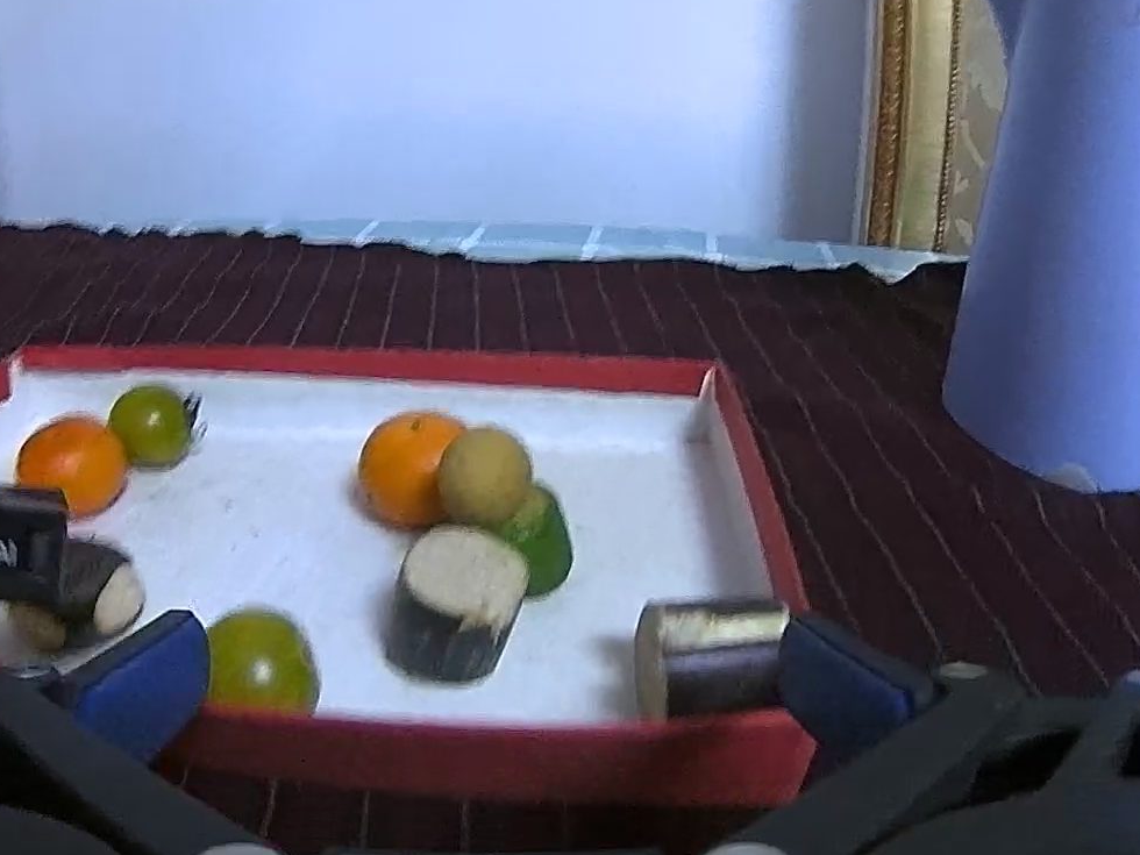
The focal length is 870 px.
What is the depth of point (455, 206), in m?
0.952
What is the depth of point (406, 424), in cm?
28.8
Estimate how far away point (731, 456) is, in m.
0.294
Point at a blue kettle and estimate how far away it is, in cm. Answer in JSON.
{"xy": [1114, 321], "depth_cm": 28.3}
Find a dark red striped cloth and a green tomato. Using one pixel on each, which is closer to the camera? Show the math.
Dark red striped cloth: pixel (927, 542), depth ≈ 27.6 cm
Green tomato: pixel (151, 417), depth ≈ 32.0 cm
Comparison: 27.6 < 32.0
Closer: dark red striped cloth
